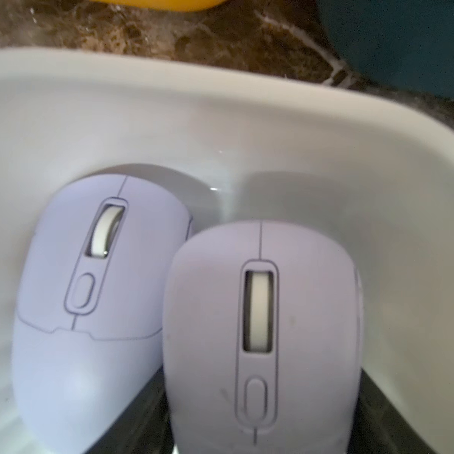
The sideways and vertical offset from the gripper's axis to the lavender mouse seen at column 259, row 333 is 1 mm to the left and 36 mm up.
